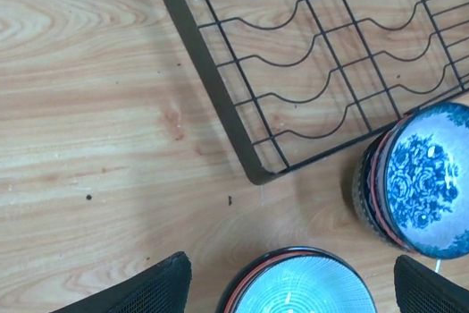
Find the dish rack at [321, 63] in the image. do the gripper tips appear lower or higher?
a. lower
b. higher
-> a. lower
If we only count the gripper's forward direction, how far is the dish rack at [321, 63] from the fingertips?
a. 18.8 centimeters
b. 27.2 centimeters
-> b. 27.2 centimeters
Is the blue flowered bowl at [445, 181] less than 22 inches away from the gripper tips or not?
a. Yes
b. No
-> a. Yes
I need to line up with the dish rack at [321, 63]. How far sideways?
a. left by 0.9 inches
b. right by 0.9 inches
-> b. right by 0.9 inches
